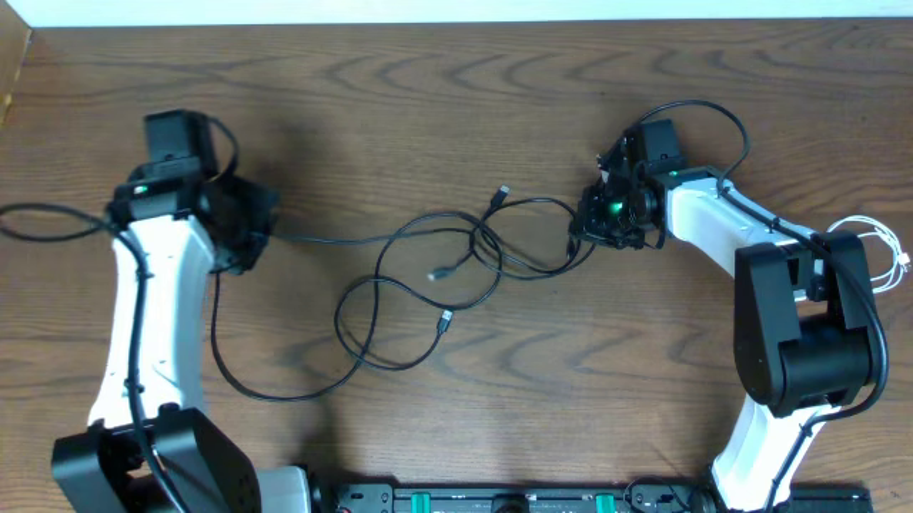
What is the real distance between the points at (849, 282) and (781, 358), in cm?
7.9
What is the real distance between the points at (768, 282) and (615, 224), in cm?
35.0
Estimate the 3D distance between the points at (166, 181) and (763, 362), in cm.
50.4
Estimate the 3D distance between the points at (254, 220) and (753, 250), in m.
0.50
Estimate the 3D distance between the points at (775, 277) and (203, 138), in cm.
52.3
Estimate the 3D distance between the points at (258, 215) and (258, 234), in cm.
2.0
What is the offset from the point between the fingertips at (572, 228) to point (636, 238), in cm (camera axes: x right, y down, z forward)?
7.4, 1.7, -7.6
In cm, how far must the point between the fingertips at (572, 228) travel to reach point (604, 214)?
11.0
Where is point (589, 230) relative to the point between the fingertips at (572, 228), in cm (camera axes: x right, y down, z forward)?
0.3, 0.7, -11.0
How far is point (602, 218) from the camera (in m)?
0.85
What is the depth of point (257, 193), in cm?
72.0
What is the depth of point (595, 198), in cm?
86.0
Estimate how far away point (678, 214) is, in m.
0.67
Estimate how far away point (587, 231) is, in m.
0.85
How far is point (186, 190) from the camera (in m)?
0.54
